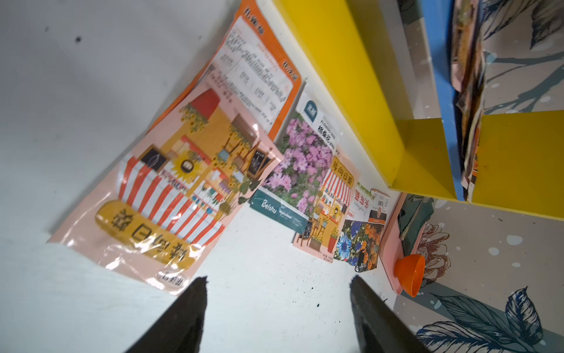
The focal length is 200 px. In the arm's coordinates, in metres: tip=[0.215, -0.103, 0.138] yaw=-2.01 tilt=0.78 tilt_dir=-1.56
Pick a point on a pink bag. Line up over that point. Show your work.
Pink bag: at (159, 195)
Going straight down, the gripper lands at: (190, 213)
Gap right in the picture ~ -0.024 m
Gap up in the picture ~ 0.020 m
Picture right, in the arm's axes = (cos(yaw), sin(yaw)) = (cos(-2.01), sin(-2.01)) = (-0.425, -0.905)
Picture up, in the arm's axes = (-sin(yaw), cos(yaw)) = (0.905, -0.425)
Move = gap right * picture right + gap up * picture up = -0.024 * (-0.425, -0.905) + 0.020 * (0.905, -0.425) = (0.028, 0.013) m
New position = tip + move = (0.215, -0.103) + (0.028, 0.013) = (0.243, -0.090) m
Length of the move = sqrt(0.028**2 + 0.013**2) = 0.031 m
Lined up before moving (within 0.02 m)? 0.031 >= 0.02, so no
